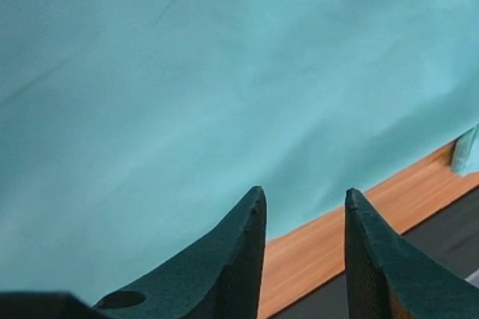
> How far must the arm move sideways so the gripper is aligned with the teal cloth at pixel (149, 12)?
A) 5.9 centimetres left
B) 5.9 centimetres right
A
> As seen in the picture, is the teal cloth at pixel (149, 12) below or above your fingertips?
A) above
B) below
A
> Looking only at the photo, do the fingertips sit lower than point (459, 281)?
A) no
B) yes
A
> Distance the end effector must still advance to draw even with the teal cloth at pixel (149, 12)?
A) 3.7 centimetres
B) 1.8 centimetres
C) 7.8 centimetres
C
